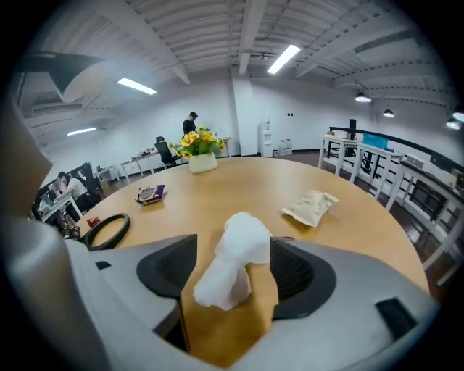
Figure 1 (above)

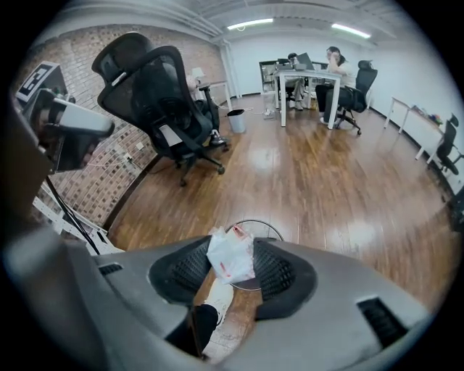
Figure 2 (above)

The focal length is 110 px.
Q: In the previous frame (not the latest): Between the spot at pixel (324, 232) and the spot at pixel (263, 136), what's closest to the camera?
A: The spot at pixel (324, 232)
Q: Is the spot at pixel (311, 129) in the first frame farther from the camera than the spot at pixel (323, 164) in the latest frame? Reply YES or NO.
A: YES
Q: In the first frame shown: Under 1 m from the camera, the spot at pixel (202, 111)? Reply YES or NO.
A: NO
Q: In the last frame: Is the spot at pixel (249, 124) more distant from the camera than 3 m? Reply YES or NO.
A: NO
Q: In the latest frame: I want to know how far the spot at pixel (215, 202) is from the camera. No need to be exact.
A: 0.8 m
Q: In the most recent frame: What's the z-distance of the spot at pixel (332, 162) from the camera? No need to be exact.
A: 0.8 m
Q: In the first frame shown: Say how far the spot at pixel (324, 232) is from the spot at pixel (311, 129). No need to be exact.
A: 4.6 m
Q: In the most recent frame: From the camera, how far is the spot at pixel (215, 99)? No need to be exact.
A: 3.0 m
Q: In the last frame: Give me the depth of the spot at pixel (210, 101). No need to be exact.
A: 0.7 m
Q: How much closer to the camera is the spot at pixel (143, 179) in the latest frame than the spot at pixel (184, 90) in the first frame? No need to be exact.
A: 1.3 m
